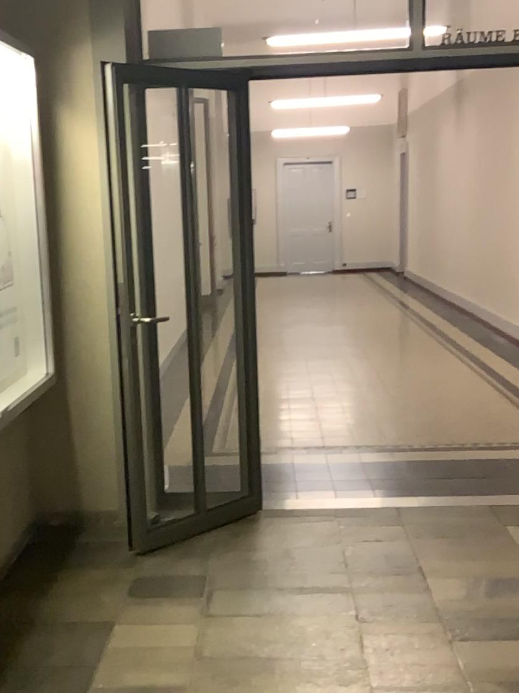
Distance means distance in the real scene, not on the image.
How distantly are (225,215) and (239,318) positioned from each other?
1.67ft

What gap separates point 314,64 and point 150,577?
2.51 meters

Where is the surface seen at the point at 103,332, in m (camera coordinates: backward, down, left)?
(-4.46, -0.06, 0.70)

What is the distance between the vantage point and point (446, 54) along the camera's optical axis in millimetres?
4826

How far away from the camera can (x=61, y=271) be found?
4.73 meters

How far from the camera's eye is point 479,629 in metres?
3.57

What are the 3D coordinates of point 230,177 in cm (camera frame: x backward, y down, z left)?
(-475, -80, 14)

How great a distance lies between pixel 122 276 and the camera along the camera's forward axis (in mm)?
4312

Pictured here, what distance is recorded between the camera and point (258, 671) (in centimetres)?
329

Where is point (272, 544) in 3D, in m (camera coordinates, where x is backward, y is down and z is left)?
(-4.49, 0.89, -0.06)

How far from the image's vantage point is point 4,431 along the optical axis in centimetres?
409

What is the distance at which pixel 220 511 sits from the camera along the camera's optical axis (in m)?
4.88

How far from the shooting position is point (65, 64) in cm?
457

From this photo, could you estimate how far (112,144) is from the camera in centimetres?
421
